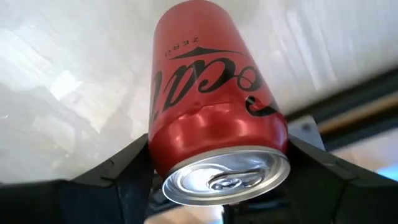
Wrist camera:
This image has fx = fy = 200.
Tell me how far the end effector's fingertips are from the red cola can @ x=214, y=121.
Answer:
Looks like 39 mm.
